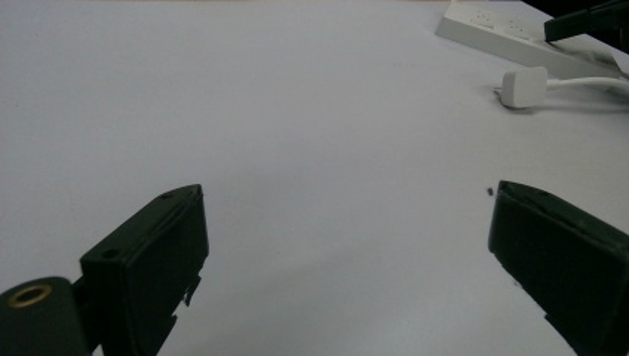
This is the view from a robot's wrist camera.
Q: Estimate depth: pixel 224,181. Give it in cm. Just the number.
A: 20
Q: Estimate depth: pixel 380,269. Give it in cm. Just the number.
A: 17
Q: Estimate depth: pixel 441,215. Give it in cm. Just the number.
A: 20
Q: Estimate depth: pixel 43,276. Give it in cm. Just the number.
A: 14
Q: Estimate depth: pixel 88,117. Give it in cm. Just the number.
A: 21
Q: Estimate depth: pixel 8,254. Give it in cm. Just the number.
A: 15
